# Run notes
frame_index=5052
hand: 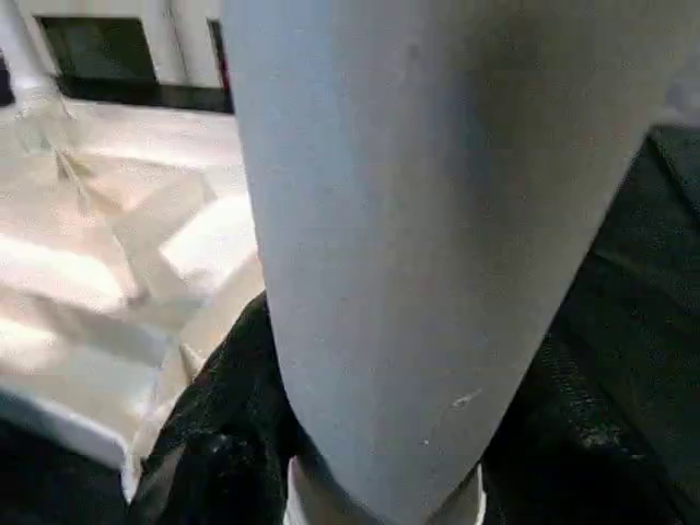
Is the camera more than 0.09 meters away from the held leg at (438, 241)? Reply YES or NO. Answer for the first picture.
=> NO
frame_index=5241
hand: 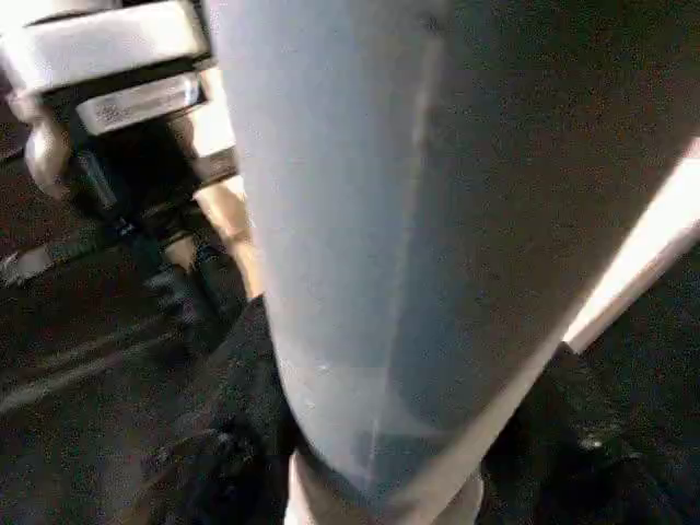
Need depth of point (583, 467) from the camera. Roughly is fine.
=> Looks like 0.07 meters.
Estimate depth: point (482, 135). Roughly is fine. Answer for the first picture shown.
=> It's 0.04 meters away.
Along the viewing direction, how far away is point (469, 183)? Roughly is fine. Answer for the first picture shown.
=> Maybe 0.04 meters.
